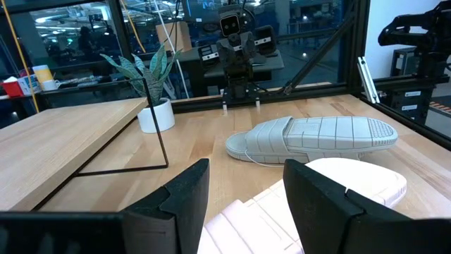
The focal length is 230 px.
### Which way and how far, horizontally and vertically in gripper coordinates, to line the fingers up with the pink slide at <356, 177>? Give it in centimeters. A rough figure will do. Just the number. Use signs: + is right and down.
[14, 9]

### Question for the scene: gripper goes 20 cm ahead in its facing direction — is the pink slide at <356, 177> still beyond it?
nope

